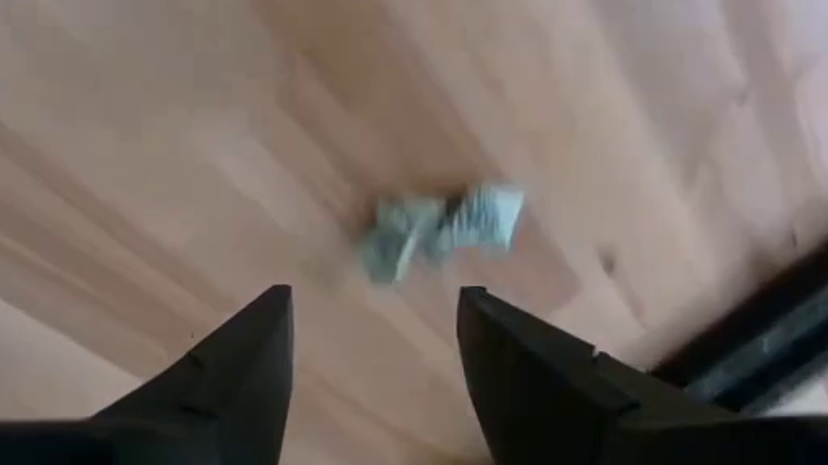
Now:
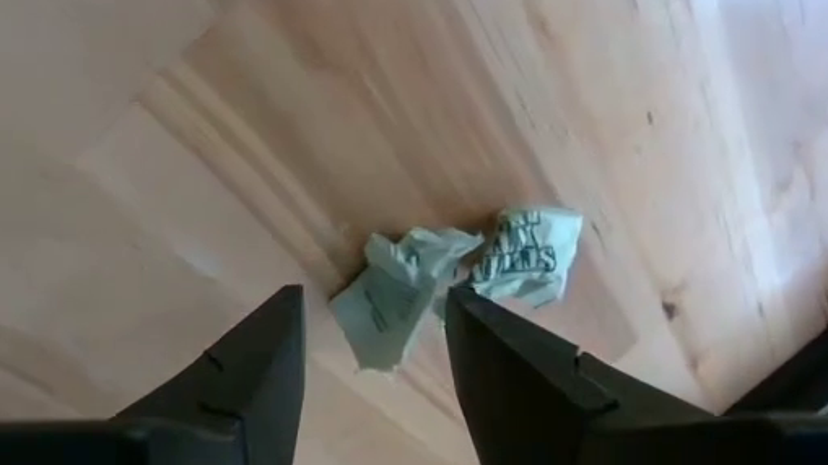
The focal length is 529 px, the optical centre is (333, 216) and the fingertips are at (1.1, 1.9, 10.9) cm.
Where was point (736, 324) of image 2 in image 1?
[668, 280]
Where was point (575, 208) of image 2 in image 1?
[520, 187]
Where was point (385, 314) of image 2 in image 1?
[387, 249]
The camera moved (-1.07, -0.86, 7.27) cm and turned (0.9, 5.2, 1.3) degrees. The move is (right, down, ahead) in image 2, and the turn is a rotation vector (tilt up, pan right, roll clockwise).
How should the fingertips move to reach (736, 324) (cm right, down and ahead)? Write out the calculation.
Same point in image 1: (668, 280)
Lens distortion: small
Without the rotation = (668, 280) rotated by (-0.9, -5.2, -1.3) degrees = (606, 278)
Disparity in x = 606 - 736 = -130 px
Pixels from centre = 606 - 333 = 273 px
Depth = (focal length * move right - pixels from centre * move ahead) / disparity = (529 * (-1.07) - 273 * 7.27) / (-130) = (-566.03 - 1984.71) / (-130) = -2550.74 / (-130) = 19.6 cm
Right of the camera: about 15.1 cm
Down from the camera: about 4.0 cm
Offset = (right, down, depth) - fingertips = (15.1, 4.0, 19.6) - (1.1, 1.9, 10.9) = (14.0, 2.1, 8.7) cm
Between the fingers? no
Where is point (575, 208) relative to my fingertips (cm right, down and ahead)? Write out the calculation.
Same point in image 1: (520, 187)
Lens distortion: small
Without the rotation = (520, 187) rotated by (-0.9, -5.2, -1.3) degrees = (467, 192)
Disparity in x = 467 - 575 = -108 px
Pixels from centre = 467 - 333 = 134 px
Depth = (focal length * move right - pixels from centre * move ahead) / disparity = (529 * (-1.07) - 134 * 7.27) / (-108) = (-566.03 - 974.18) / (-108) = -1540.21 / (-108) = 14.3 cm
Right of the camera = (x - centre x) * depth / focal length = (575 - 333) * 14.3 / 529 = 6.5 cm
Down from the camera = (y - centre y) * depth / focal length = (208 - 216) * 14.3 / 529 = -0.2 cm
Offset = (right, down, depth) - fingertips = (6.5, -0.2, 14.3) - (1.1, 1.9, 10.9) = (5.4, -2.1, 3.4) cm
Between the fingers? no
